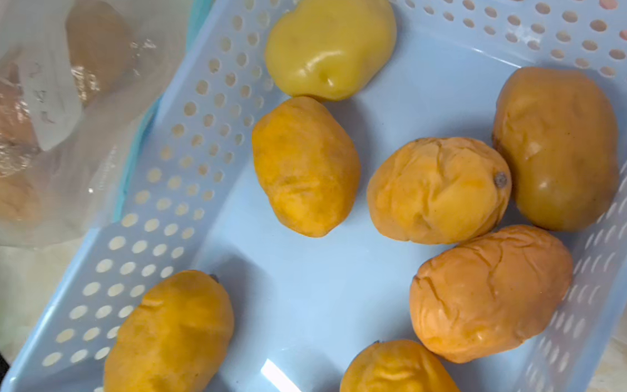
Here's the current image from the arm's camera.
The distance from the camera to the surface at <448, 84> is 25.0 cm.
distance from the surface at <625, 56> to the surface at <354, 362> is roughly 20.7 cm
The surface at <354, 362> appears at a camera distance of 20.4 cm.
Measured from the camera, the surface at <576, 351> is 13.0 cm away.
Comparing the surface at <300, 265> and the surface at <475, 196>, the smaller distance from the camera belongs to the surface at <475, 196>.
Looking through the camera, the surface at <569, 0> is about 16.6 cm away.
